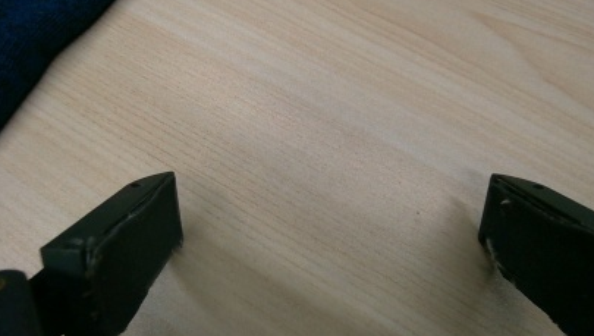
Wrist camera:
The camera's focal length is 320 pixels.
d(the point at (282, 235), the point at (474, 18)) (cm) = 11.7
closest between the point at (386, 310) and the point at (18, 85) = point at (386, 310)
est. distance the point at (204, 204) to the point at (386, 310) (cm) = 6.6
the point at (18, 85) ↔ the point at (418, 132) distance (cm) = 14.9
the point at (474, 18) camera range (cm) = 12.9
